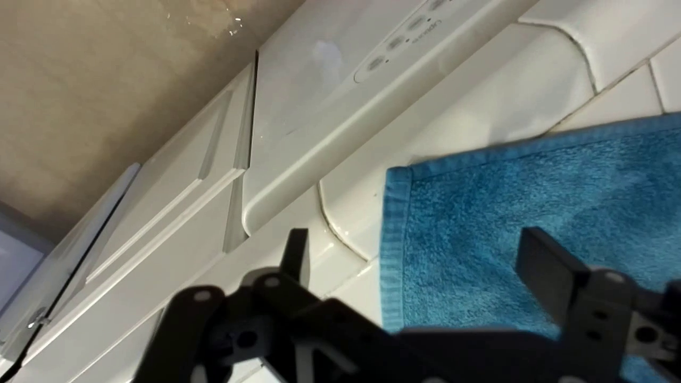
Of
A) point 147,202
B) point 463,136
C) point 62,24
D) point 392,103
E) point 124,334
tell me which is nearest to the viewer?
point 463,136

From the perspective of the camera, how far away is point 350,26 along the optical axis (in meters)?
0.48

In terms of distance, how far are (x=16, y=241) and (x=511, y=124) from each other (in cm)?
135.7

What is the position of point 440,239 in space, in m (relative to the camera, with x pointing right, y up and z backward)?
(0.057, -0.027, -0.231)

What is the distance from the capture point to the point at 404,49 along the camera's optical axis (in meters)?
0.30

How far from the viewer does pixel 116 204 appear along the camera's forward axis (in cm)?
85.1

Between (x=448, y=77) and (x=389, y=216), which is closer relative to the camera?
(x=389, y=216)

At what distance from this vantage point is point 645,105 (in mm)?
216

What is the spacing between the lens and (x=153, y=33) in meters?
0.98

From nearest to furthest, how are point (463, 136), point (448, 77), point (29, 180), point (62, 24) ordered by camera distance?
point (463, 136), point (448, 77), point (62, 24), point (29, 180)

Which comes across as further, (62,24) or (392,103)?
(62,24)

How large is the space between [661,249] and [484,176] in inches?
6.31

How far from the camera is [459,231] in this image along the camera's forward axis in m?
0.23

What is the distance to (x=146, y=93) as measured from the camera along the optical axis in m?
1.06

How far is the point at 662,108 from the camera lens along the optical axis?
22.0 cm

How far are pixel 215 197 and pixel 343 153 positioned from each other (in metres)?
0.19

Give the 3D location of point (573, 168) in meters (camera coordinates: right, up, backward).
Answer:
(0.131, 0.015, -0.222)

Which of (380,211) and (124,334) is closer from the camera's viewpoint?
(380,211)

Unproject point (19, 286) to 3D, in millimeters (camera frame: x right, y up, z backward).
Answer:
(-832, -237, -1003)

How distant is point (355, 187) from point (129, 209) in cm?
62.3

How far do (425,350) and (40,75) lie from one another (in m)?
1.26

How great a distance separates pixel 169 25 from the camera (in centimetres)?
97.8

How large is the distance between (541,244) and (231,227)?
0.25 metres
